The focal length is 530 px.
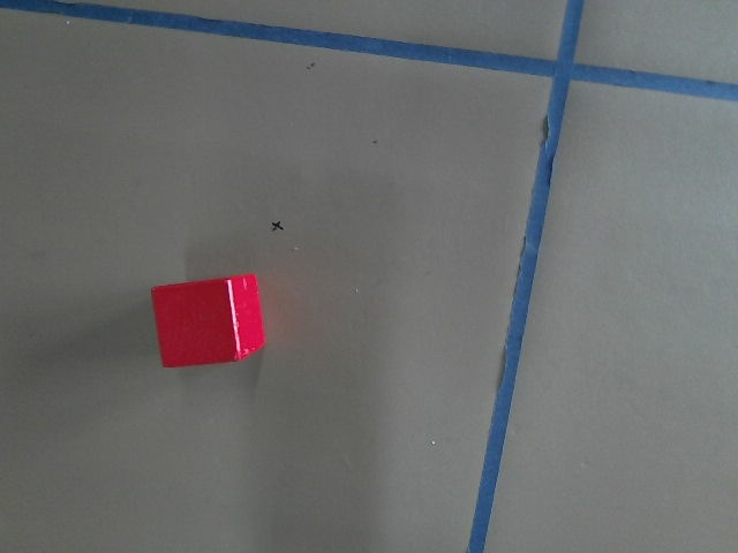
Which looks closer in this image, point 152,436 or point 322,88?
point 322,88

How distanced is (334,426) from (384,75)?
0.773ft

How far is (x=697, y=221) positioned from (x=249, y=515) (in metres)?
0.353

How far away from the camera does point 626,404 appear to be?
1.122 feet

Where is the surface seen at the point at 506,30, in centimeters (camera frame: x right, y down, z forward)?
(8.6, -15.5, 33.8)

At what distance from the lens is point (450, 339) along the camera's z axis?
1.151 feet

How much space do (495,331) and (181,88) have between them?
10.45 inches

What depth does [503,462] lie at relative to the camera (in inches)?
13.84

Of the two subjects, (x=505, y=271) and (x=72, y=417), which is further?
(x=72, y=417)

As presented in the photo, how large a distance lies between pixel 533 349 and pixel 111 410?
29.4 centimetres

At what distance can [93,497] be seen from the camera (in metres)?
0.381

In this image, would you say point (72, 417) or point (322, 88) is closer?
point (322, 88)

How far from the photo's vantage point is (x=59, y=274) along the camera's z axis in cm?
37.5

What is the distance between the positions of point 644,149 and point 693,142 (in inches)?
1.17

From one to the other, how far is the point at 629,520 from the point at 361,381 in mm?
195

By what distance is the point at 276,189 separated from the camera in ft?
1.172

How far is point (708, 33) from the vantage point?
1.069 feet

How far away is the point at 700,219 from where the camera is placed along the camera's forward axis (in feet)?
1.089

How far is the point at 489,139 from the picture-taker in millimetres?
342

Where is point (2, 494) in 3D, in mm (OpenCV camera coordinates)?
(-269, 161, 388)

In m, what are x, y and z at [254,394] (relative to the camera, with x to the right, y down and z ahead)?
(-0.080, 0.082, 0.366)
